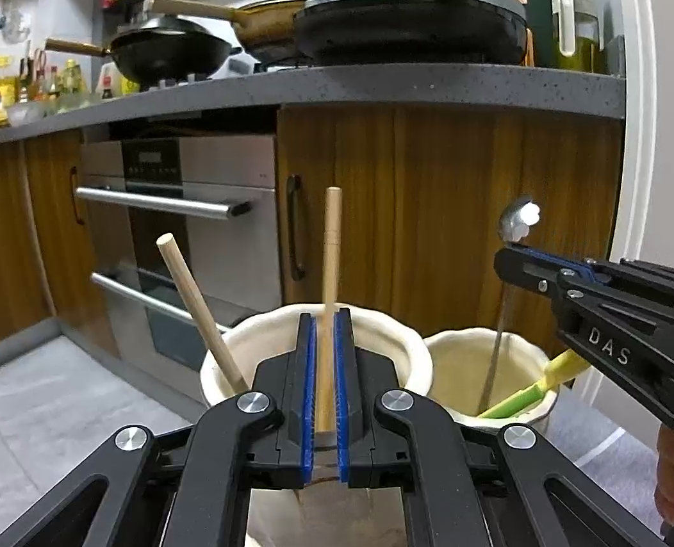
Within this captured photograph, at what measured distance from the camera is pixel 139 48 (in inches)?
31.92

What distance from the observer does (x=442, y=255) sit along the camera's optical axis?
18.66 inches

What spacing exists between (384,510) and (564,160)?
0.388 meters

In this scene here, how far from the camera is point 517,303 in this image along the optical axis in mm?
451

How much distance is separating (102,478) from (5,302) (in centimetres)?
144.4

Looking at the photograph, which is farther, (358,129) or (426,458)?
(358,129)

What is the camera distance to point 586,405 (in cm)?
30.1

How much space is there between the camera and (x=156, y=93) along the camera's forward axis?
21.87 inches

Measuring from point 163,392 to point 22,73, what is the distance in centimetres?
140.6

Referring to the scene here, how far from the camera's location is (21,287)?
3.455ft

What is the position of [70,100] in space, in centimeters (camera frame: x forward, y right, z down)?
(116.3, -103.9, -64.1)

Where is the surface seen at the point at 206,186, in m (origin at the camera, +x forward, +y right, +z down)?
(0.609, -0.213, -0.139)

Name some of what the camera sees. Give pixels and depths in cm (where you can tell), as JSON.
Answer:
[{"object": "wooden chopstick", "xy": [330, 266]}, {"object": "larger cream crock", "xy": [410, 362], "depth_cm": 14.4}]

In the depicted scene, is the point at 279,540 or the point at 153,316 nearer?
the point at 279,540

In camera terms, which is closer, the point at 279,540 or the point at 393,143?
the point at 279,540

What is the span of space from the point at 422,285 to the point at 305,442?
440 mm

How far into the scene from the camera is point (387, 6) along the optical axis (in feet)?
1.130

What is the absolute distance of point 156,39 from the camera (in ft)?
2.670
